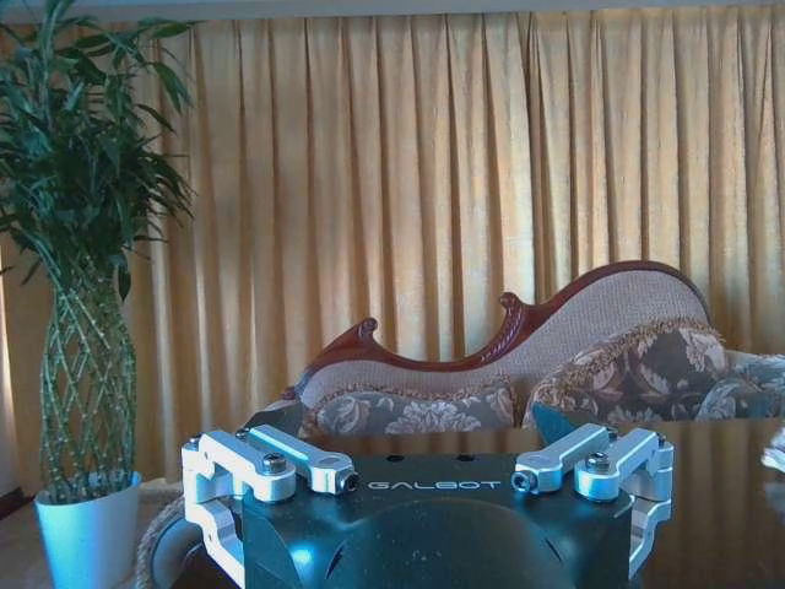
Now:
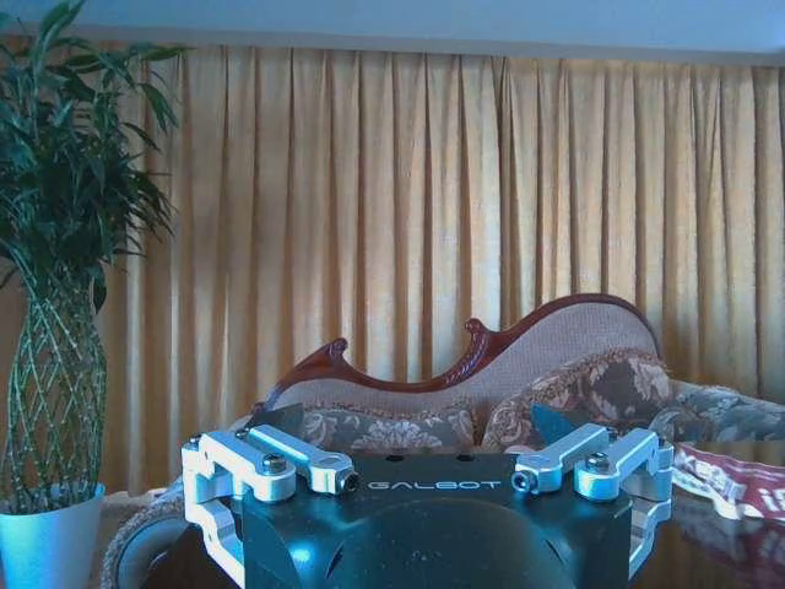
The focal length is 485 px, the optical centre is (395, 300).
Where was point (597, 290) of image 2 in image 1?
[638, 257]
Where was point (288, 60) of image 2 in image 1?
[302, 31]
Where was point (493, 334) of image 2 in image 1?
[530, 308]
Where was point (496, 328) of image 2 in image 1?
[531, 301]
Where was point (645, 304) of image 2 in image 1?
[690, 271]
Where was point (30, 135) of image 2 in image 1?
[43, 121]
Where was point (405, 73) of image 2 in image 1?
[425, 37]
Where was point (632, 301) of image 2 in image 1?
[677, 267]
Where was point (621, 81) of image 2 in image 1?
[659, 30]
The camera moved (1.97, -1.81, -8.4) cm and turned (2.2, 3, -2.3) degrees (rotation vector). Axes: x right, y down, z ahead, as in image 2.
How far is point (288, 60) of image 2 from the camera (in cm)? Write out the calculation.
Same point in image 1: (302, 31)
Lens distortion: small
Corrected for the turn = (302, 31) rotated by (-2.2, -3, 2.3) degrees = (288, 48)
Shift in y = 48 - 60 = -12 px
Pixels from centre = 48 - 300 = -252 px
Depth = (focal length * move down - pixels from centre * move ahead) / shift = (485 * (-1.81) - (-252) * (-8.4)) / (-12) = (-877.85 - 2116.8) / (-12) = -2994.65 / (-12) = 249.6 cm
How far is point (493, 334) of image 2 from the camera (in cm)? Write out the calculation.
Same point in image 1: (530, 308)
Lens distortion: small
Corrected for the turn = (530, 308) rotated by (-2.2, -3, 2.3) degrees = (502, 331)
Shift in x = 502 - 493 = 9 px, too small to triangulate
Depth ≈ 204.5 cm
